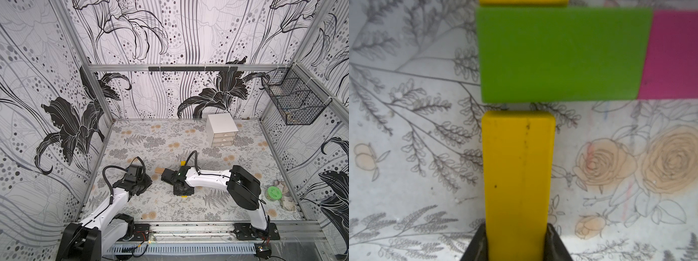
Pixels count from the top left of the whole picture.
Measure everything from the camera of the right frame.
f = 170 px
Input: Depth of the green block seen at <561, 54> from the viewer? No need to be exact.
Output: 0.06 m
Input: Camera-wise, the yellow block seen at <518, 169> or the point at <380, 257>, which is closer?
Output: the yellow block seen at <518, 169>
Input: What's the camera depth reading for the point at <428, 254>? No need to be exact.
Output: 0.10 m
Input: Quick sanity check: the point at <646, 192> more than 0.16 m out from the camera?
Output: no
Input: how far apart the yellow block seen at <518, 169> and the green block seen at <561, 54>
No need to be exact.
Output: 0.05 m
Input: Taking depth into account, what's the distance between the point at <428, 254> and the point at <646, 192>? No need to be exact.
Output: 0.13 m
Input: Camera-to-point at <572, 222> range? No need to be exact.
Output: 0.10 m
